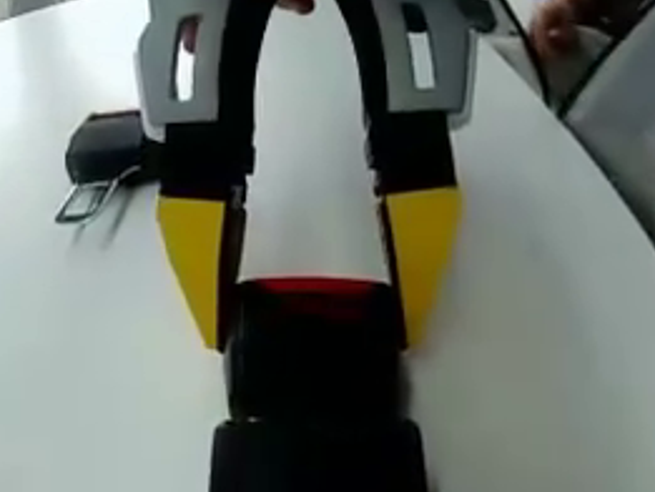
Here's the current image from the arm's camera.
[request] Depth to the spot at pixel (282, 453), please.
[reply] Around 11.0 centimetres.
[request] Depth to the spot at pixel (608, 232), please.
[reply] Around 23.3 centimetres.
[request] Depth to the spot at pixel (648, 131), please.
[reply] Around 26.4 centimetres.
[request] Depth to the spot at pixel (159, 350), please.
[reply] Around 17.3 centimetres.
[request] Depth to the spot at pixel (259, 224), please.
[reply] Around 22.4 centimetres.
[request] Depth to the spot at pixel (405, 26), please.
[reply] Around 14.9 centimetres.
